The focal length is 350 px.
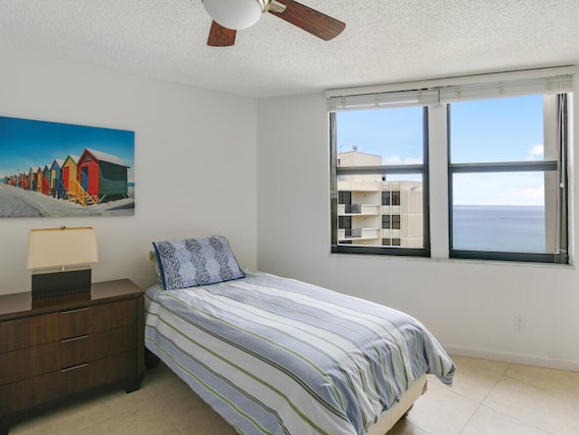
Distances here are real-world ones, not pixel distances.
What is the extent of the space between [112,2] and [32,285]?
5.89ft

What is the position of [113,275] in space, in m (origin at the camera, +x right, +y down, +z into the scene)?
(-1.45, 0.48, 2.90)

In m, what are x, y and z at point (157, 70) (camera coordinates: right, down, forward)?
(-1.09, -1.21, 2.90)

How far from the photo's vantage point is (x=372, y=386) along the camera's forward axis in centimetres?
160

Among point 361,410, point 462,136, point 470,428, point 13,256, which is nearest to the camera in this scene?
point 361,410

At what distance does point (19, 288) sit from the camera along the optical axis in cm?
254

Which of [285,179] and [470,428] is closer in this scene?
[470,428]

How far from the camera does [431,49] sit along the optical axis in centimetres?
240

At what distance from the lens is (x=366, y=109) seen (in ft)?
10.6

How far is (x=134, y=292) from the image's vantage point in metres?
2.45

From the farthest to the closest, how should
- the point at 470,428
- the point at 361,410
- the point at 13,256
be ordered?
the point at 13,256, the point at 470,428, the point at 361,410

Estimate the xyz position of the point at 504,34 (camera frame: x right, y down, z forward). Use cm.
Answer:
(137, -117, 215)

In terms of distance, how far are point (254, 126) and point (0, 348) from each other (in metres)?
2.74

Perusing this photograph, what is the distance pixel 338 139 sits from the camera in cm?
345

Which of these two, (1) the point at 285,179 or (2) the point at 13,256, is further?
(1) the point at 285,179

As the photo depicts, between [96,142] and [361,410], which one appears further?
[96,142]

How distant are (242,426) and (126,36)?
2.41m

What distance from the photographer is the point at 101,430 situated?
2053mm

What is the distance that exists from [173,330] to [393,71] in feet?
8.51

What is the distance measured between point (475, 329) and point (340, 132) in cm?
218

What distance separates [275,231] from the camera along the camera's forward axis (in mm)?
3646

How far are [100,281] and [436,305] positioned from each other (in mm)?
2848

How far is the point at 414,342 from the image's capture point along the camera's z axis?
1923mm
